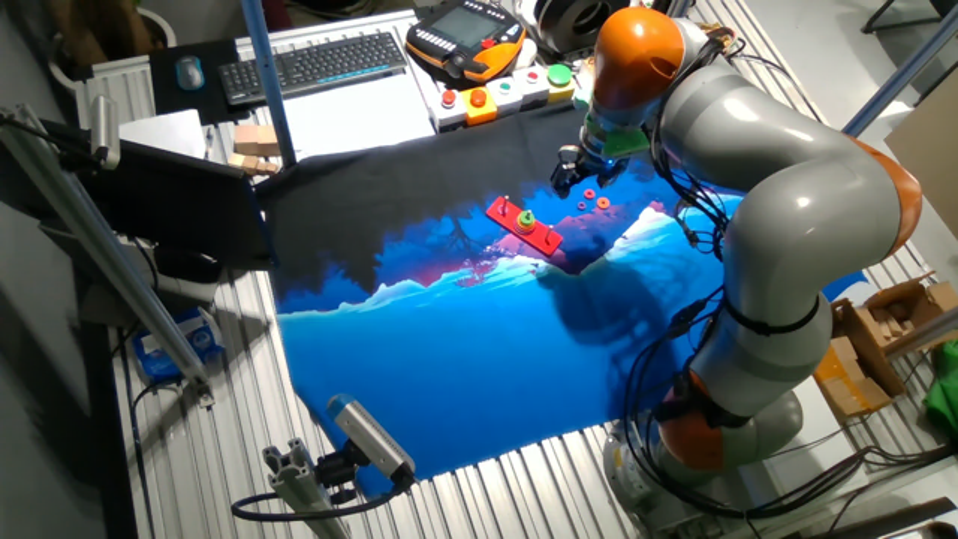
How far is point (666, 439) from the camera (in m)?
0.979
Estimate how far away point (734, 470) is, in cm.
96.8
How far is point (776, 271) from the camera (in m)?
0.719
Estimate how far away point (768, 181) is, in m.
0.742
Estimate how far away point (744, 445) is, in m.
0.941
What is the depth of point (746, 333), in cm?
84.1
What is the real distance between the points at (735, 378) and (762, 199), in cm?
27.0
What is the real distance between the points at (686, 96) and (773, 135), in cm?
12.1
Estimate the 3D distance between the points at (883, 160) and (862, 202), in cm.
8.4
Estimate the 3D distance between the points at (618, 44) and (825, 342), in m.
0.484
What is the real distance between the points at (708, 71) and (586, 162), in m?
0.363
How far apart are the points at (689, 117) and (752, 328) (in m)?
0.274
